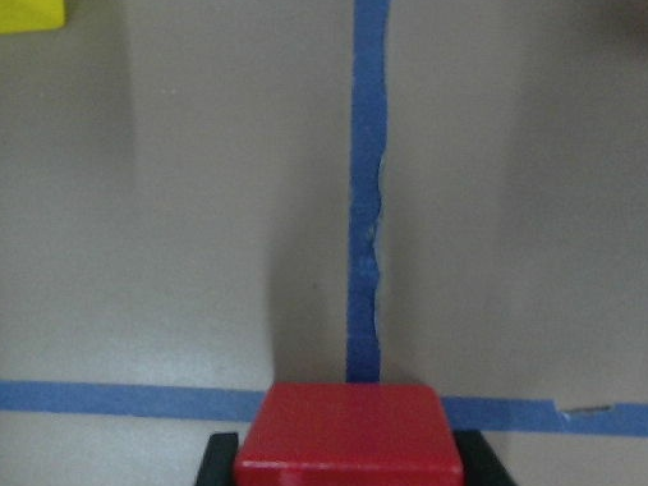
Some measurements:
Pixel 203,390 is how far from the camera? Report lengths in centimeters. It's about 17.6 centimeters away.
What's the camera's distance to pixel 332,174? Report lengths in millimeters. I'd estimate 167 millimeters.
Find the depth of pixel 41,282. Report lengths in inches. Depth: 6.9 inches.
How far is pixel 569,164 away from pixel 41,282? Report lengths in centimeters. Approximately 15.5 centimeters.
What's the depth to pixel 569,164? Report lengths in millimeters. About 164 millimeters from the camera.
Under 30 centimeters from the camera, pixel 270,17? Yes
